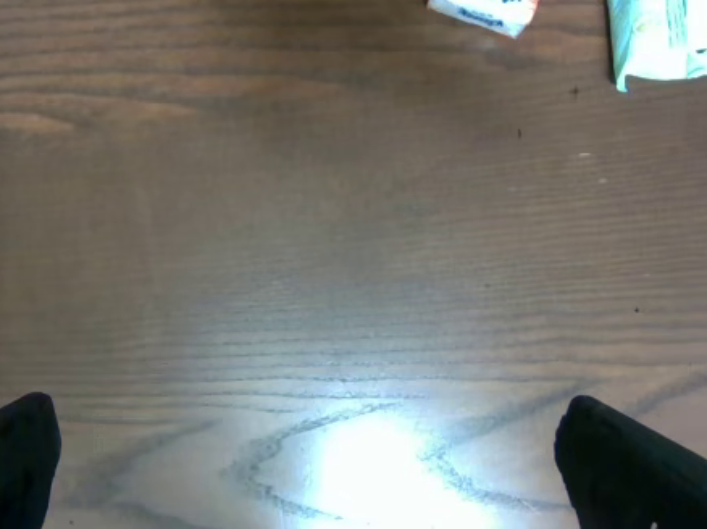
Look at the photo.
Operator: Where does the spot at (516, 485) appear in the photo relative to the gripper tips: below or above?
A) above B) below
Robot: B
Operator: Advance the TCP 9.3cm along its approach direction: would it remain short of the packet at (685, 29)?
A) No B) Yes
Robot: B
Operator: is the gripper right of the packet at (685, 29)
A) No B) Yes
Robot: A
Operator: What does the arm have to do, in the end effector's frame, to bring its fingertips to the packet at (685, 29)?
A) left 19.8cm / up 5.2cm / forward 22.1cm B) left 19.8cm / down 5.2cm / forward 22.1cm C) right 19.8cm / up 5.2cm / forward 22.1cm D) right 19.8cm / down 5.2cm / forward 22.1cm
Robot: C
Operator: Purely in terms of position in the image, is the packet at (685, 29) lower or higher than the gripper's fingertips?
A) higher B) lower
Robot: A
